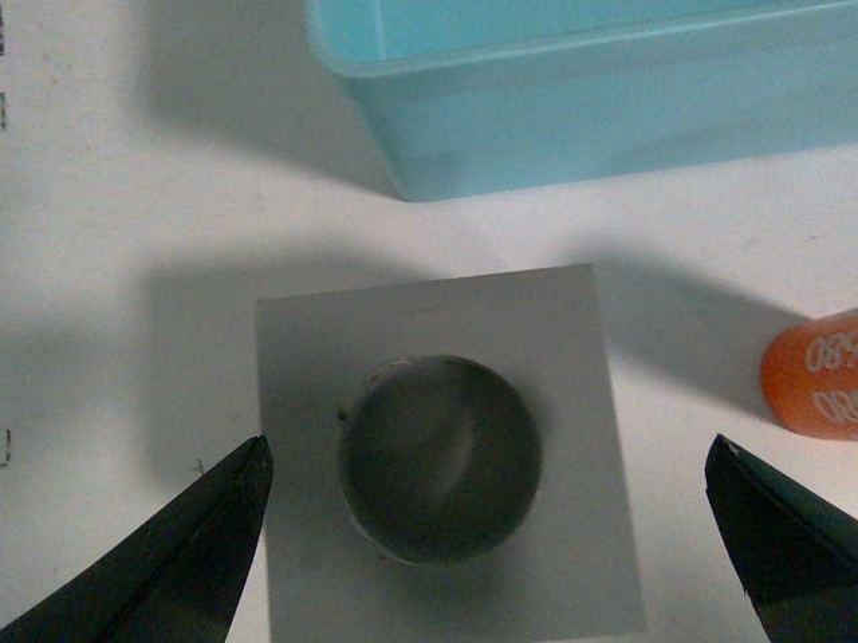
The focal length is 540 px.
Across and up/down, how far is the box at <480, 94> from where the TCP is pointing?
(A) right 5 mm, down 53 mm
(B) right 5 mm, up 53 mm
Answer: (B)
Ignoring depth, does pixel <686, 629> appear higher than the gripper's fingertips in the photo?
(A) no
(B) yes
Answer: (A)
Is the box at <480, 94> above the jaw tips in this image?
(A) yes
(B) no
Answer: (A)
